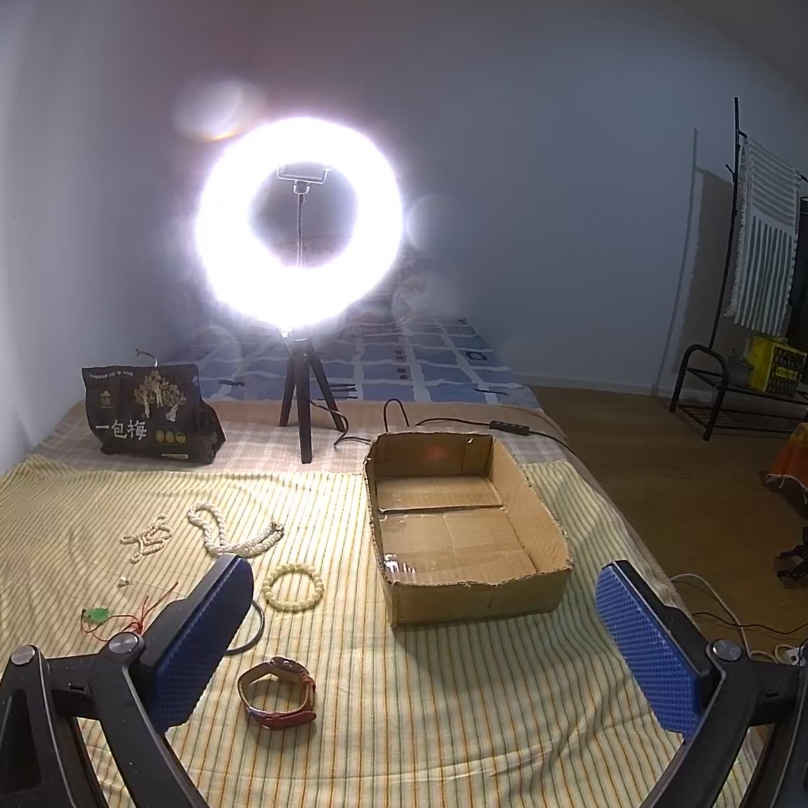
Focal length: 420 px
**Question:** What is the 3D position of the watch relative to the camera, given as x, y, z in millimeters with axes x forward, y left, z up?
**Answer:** (272, 105, -179)

